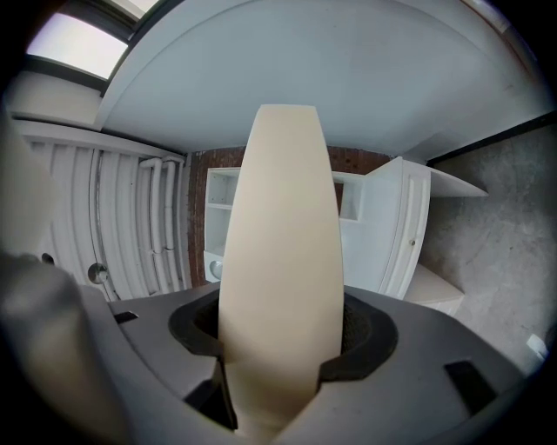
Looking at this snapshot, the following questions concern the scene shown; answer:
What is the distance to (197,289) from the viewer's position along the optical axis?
0.075 meters

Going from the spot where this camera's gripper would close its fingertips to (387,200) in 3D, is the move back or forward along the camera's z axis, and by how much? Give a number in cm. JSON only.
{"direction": "forward", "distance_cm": 36.3}

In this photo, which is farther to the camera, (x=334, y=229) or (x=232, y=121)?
(x=232, y=121)

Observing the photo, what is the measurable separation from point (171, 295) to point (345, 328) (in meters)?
0.114

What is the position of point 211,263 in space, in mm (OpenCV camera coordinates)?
(-606, 400, 1064)

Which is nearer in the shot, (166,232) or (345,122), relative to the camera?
(345,122)

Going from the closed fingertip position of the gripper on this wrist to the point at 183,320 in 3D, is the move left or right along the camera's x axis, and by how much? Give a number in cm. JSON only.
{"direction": "left", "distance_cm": 3.9}

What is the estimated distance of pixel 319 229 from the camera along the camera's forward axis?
0.088m

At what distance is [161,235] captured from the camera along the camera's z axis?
1218 millimetres

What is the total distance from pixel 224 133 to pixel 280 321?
4.298ft

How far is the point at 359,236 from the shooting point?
2.345 ft

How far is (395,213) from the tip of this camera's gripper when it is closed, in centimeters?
55.1

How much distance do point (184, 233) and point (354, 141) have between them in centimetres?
214.1

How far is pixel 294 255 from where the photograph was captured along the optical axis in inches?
3.23

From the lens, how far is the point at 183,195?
1.504 m

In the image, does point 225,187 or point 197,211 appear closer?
point 225,187

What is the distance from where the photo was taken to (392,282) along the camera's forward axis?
1.366ft

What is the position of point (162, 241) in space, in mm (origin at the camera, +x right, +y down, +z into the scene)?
(-1374, 260, 1226)

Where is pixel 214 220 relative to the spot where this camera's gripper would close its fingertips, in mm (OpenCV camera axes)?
(-588, -41, 1018)

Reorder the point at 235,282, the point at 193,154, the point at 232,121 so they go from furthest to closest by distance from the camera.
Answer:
the point at 193,154
the point at 232,121
the point at 235,282

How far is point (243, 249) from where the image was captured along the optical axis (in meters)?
0.083

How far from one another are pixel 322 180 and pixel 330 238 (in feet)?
0.153

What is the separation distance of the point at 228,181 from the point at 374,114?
126.5 cm

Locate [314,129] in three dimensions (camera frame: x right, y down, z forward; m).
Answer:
(0.036, -0.092, 0.118)

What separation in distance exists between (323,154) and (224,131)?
1202 millimetres

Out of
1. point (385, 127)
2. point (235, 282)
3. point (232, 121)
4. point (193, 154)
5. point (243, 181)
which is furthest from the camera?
point (193, 154)

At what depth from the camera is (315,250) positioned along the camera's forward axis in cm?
8.3
